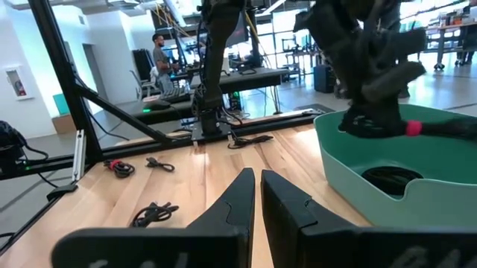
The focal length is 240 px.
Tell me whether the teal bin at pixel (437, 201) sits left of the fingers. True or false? False.
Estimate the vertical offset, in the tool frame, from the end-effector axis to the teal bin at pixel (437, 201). Down: 8.0 cm.
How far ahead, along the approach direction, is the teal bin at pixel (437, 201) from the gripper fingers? About 9.1 cm.
